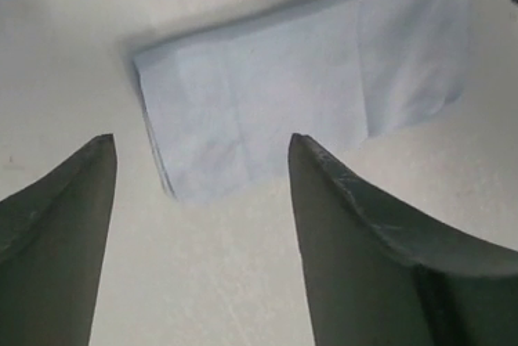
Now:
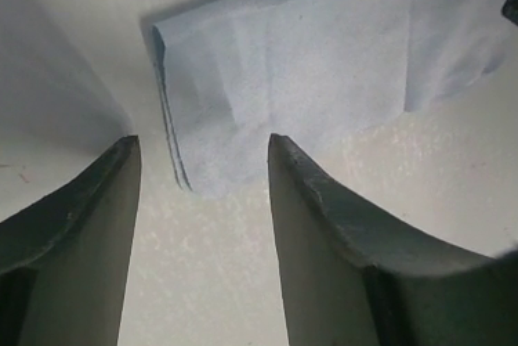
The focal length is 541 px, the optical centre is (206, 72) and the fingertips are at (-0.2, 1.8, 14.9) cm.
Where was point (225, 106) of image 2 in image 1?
[199, 125]
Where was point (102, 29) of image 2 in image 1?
[91, 61]
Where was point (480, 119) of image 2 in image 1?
[452, 147]
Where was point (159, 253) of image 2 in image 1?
[155, 257]
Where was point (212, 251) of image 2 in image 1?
[202, 259]
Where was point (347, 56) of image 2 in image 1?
[304, 85]
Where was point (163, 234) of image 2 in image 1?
[157, 238]
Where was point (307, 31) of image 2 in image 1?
[263, 62]
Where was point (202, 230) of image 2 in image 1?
[191, 238]
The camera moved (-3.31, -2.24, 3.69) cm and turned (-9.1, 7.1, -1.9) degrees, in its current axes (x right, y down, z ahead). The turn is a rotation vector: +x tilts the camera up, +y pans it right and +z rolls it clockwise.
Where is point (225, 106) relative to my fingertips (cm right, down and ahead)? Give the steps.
In image 1: (199, 125)
Lens distortion: small
Corrected for the turn = (199, 125) rotated by (9.1, -7.1, 1.9) degrees = (131, 37)
Shift in x = 131 - 225 = -94 px
Pixels from centre = 131 - 206 = -75 px
Depth = (focal length × move right - pixels from centre × move ahead) / shift = (541 × (-3.31) - (-75) × 3.69) / (-94) = (-1790.71 - (-276.75)) / (-94) = -1513.96 / (-94) = 16.1 cm
Right of the camera = (x - centre x) × depth / focal length = (225 - 206) × 16.1 / 541 = 0.6 cm
Down from the camera = (y - centre y) × depth / focal length = (106 - 72) × 16.1 / 541 = 1.0 cm
From the fingertips = (right, down, depth) - fingertips = (0.6, 1.0, 16.1) - (-0.2, 1.8, 14.9) = (0.8, -0.8, 1.2) cm
Between the fingers? maybe
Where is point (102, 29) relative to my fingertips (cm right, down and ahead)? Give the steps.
In image 1: (91, 61)
Lens distortion: small
Corrected for the turn = (91, 61) rotated by (9.1, -7.1, 1.9) degrees = (18, -33)
Shift in x = 18 - 102 = -84 px
Pixels from centre = 18 - 206 = -188 px
Depth = (focal length × move right - pixels from centre × move ahead) / shift = (541 × (-3.31) - (-188) × 3.69) / (-84) = (-1790.71 - (-693.72)) / (-84) = -1096.99 / (-84) = 13.1 cm
Right of the camera = (x - centre x) × depth / focal length = (102 - 206) × 13.1 / 541 = -2.5 cm
Down from the camera = (y - centre y) × depth / focal length = (29 - 72) × 13.1 / 541 = -1.0 cm
From the fingertips = (right, down, depth) - fingertips = (-2.5, -1.0, 13.1) - (-0.2, 1.8, 14.9) = (-2.3, -2.8, -1.8) cm
Between the fingers? no
